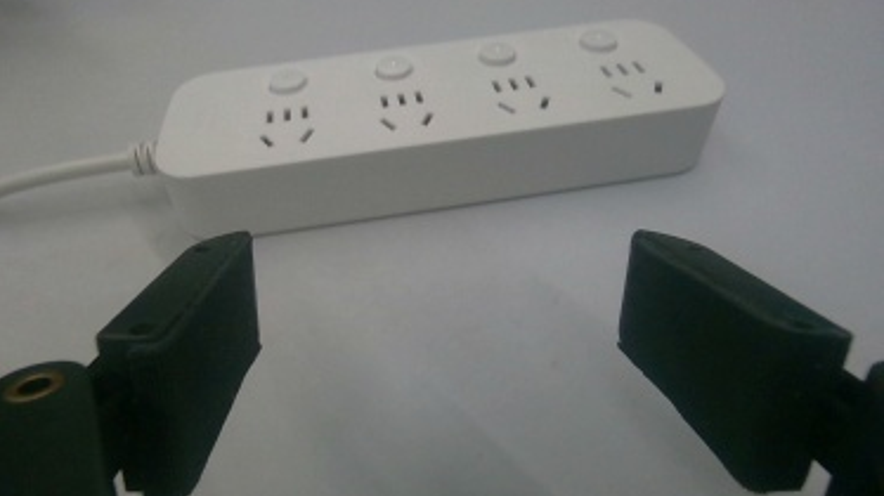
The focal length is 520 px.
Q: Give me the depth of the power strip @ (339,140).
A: 17.4 cm.
